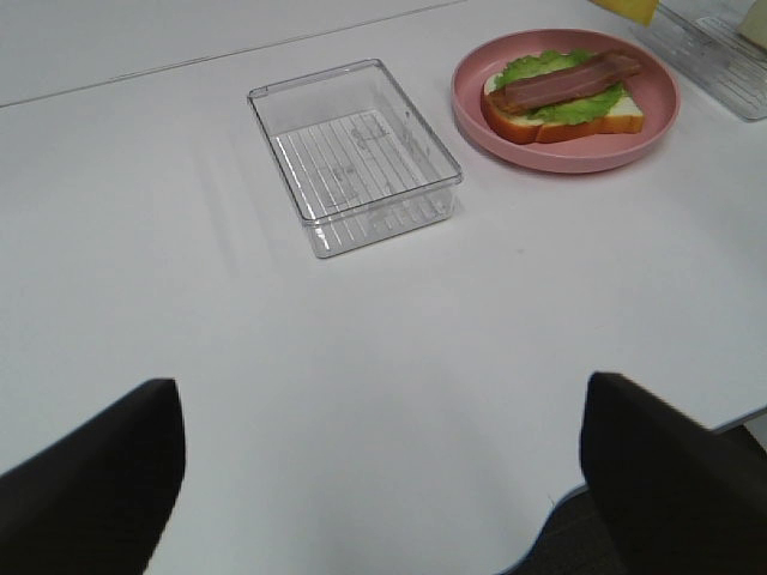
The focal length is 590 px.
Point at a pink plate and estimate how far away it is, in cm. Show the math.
Position in the image: (653, 89)
Endpoints: (452, 101), (680, 101)
Size in pixels = 680 - 452 = 228 px
Physical size ≈ 20.5 cm
Distance from the camera = focal length × physical size / size in pixels = 590 × 20.5 / 228 = 53.0 cm
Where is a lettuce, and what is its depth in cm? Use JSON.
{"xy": [581, 110], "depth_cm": 54.3}
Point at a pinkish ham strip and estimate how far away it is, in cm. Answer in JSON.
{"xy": [581, 80], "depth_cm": 55.6}
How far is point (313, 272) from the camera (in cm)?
46.6
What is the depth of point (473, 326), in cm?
42.7
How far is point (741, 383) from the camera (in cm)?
38.9
